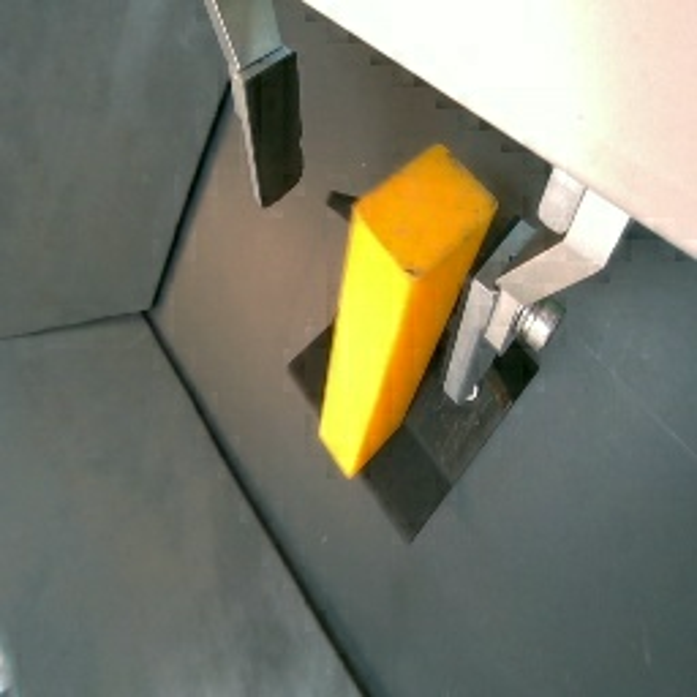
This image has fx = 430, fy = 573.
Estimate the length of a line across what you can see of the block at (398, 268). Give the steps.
Physical size ~ 15.3 cm
Opposite edges: (322, 440), (449, 154)
Size in the image = sqrt((449 - 322)**2 + (440 - 154)**2) = 313 px
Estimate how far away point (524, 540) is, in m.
0.258
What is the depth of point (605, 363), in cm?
22.7
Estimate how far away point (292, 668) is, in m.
0.329
